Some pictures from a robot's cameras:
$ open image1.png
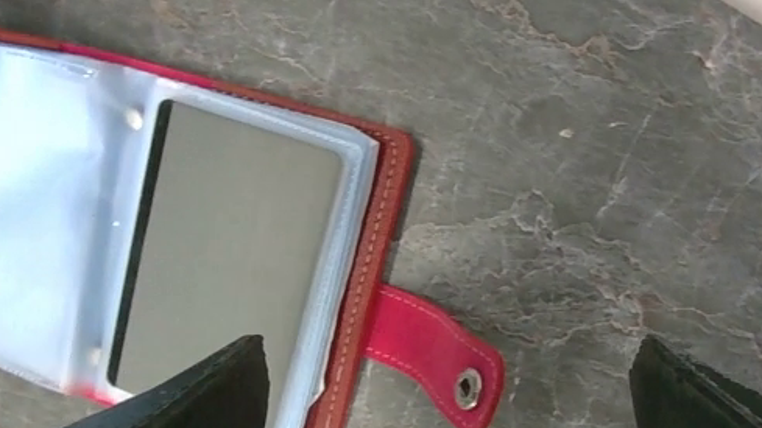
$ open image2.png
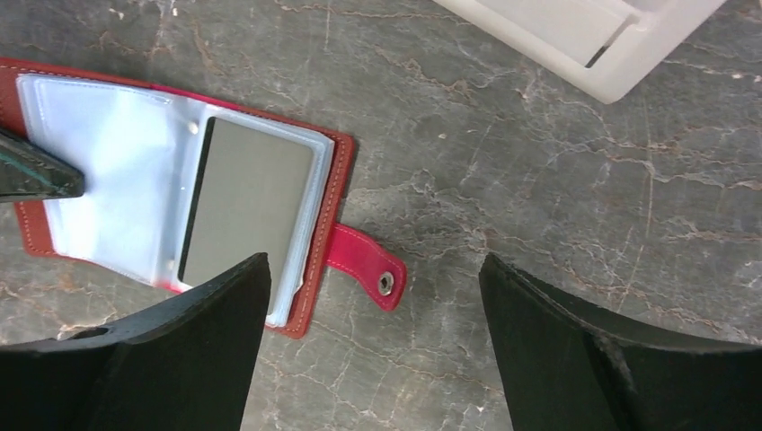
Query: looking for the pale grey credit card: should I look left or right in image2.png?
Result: left
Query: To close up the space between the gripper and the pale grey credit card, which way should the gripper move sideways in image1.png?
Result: left
